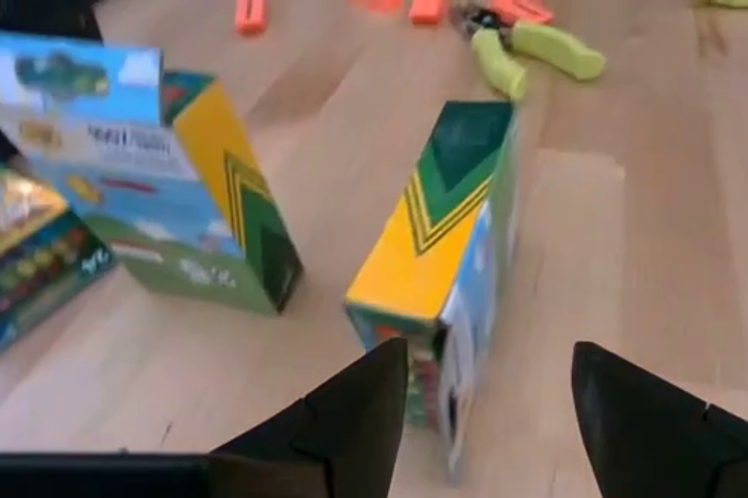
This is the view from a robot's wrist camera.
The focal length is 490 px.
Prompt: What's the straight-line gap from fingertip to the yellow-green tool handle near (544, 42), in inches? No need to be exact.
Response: 11 inches from the fingertips.

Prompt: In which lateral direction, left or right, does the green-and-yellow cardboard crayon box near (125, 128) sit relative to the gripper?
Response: Left, I think.

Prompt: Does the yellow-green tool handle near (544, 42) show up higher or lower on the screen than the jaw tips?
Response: In the frame, the yellow-green tool handle near (544, 42) appears higher than the jaw tips.

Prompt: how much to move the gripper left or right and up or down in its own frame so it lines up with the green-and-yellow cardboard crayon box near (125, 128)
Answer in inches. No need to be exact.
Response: Move the gripper 4 inches to the left and 2 inches up.

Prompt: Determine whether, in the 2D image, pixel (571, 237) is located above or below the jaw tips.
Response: In the 2D image, pixel (571, 237) is above the jaw tips.

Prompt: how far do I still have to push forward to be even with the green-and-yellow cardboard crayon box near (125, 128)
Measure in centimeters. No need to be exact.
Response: Looks like 5 centimeters.

